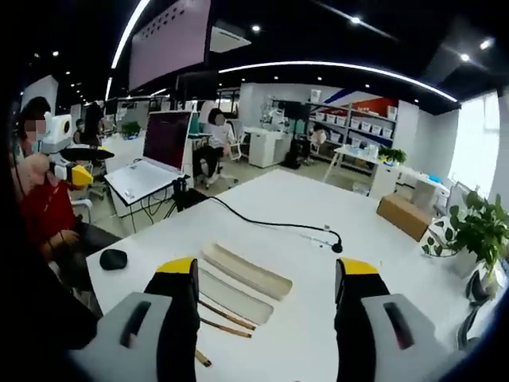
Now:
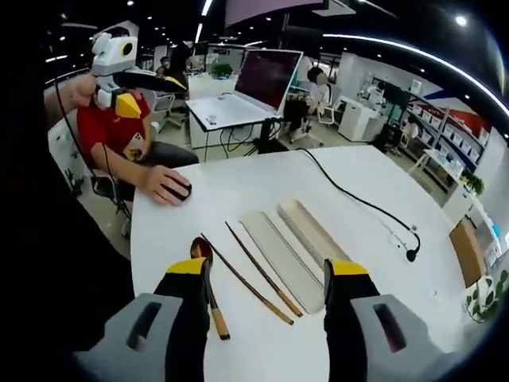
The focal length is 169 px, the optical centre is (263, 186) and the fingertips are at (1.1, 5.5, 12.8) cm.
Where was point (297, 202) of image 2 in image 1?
[216, 245]
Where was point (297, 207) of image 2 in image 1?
[216, 249]
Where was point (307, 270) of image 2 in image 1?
[243, 294]
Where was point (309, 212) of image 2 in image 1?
[227, 250]
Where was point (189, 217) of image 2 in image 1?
[132, 280]
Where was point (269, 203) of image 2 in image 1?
[194, 252]
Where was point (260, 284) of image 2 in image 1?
[211, 316]
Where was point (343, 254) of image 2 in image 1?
[268, 272]
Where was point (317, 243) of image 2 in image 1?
[242, 271]
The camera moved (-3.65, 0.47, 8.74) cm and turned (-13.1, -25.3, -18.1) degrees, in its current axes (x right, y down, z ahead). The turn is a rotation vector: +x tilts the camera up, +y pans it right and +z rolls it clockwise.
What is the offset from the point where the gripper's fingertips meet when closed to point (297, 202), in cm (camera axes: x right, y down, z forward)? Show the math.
Match in image 1: (216, 245)
Lens distortion: too large to triangulate
Depth ≈ 38.1 cm
Right of the camera ≈ 7.9 cm
Down from the camera ≈ 3.8 cm
From the fingertips = (right, down, depth) - fingertips = (7.9, 3.8, 38.1) - (1.1, 5.5, 12.8) = (6.8, -1.7, 25.3) cm
Between the fingers? no
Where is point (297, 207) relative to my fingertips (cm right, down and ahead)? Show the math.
Match in image 1: (216, 249)
Lens distortion: too large to triangulate
Depth ≈ 37.5 cm
Right of the camera ≈ 7.6 cm
Down from the camera ≈ 4.8 cm
From the fingertips = (right, down, depth) - fingertips = (7.6, 4.8, 37.5) - (1.1, 5.5, 12.8) = (6.5, -0.7, 24.7) cm
Between the fingers? no
